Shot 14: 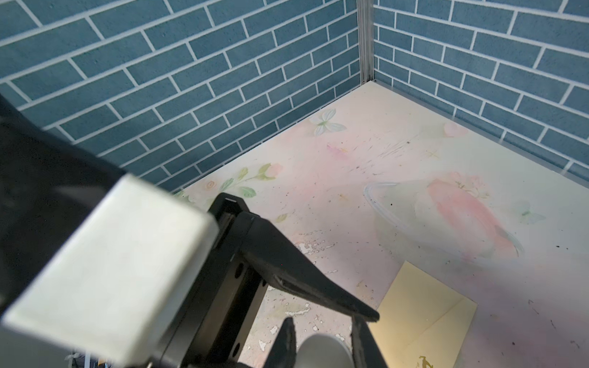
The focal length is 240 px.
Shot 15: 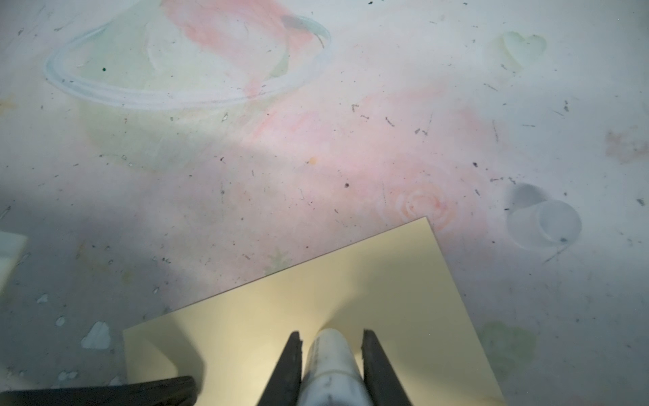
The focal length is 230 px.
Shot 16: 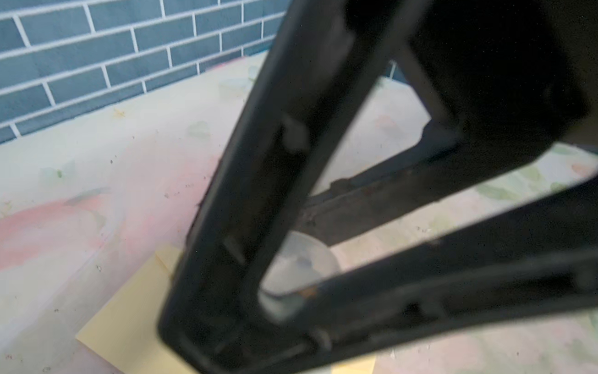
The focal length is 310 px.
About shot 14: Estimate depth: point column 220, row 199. 13.9 centimeters
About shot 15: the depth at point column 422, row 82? 18.9 centimeters
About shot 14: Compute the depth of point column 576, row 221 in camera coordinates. 34.9 centimeters
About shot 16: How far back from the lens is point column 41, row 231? 29.7 centimeters
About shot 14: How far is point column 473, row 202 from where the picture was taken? 41.6 centimeters
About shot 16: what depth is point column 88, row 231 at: 30.6 centimeters
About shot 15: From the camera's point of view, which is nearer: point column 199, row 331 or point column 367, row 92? Point column 199, row 331
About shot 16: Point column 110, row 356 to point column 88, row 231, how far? 14.2 centimeters
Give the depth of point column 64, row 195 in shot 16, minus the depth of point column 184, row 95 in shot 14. -25.3 centimeters
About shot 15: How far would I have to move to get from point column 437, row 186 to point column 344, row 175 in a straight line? 6.8 centimeters
